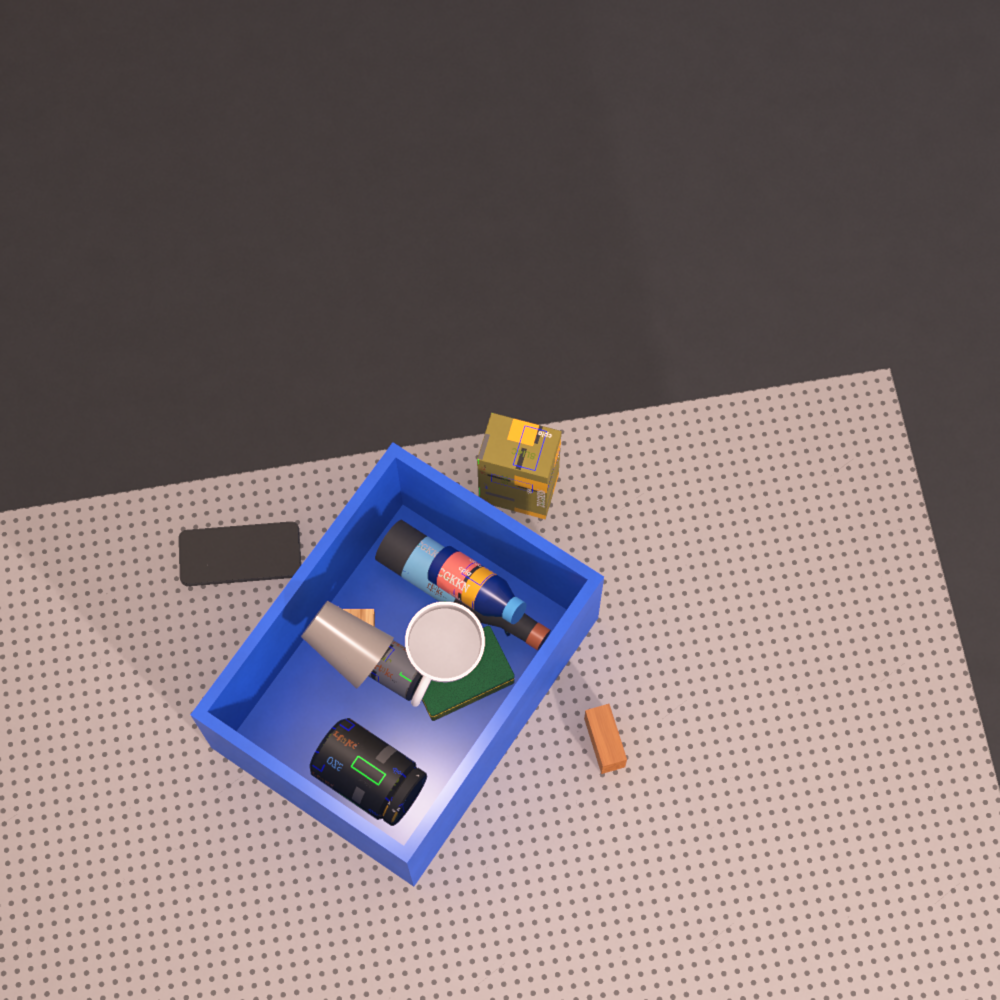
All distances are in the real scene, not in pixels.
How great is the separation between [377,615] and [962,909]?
785mm

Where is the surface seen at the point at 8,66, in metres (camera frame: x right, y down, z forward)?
(-0.860, -0.759, 3.493)

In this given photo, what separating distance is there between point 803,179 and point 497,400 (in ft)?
2.174

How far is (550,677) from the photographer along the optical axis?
7.854 feet

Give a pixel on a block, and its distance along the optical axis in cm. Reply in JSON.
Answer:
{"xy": [605, 738], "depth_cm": 237.9}

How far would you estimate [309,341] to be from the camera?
3.311 meters

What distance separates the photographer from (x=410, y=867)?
2.249 meters

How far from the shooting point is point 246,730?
2.427m

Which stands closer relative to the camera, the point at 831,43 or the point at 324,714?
the point at 324,714

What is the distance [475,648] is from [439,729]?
0.127m

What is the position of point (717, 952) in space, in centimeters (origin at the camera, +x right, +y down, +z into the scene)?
(25.5, 53.0, 233.8)

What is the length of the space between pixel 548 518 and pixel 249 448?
0.872 meters

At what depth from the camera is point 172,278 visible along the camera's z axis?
3.352 m

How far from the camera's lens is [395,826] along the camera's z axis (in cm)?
238.7

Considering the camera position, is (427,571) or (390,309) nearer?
(427,571)

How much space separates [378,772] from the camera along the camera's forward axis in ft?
7.633

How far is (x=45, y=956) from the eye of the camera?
234.0 cm

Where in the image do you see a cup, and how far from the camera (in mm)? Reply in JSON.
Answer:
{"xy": [346, 642], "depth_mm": 2273}

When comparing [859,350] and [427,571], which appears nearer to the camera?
[427,571]
